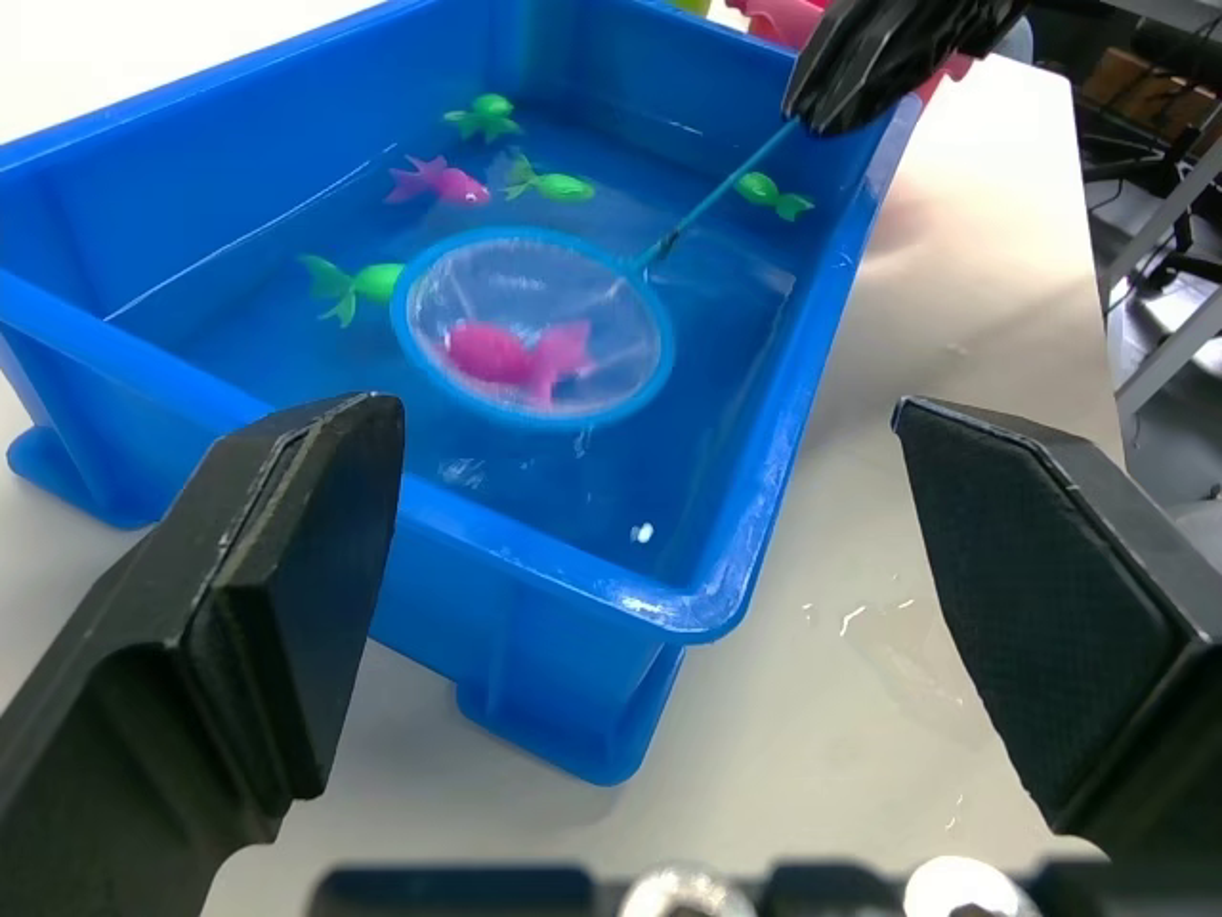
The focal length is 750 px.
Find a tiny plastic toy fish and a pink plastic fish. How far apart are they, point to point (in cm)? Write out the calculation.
Tiny plastic toy fish: at (489, 113), depth ~ 31.4 cm
Pink plastic fish: at (451, 182), depth ~ 28.5 cm
Offset across the image ~ 4.1 cm
Depth offset = 31.4 - 28.5 = 2.9 cm
Total distance = sqrt(offset across the image**2 + depth offset**2) = sqrt(4.1**2 + 2.9**2) = 5.0 cm
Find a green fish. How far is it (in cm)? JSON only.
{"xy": [329, 281], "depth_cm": 22.5}
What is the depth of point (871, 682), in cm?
18.2
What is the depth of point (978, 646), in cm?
8.0
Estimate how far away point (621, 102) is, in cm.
32.0
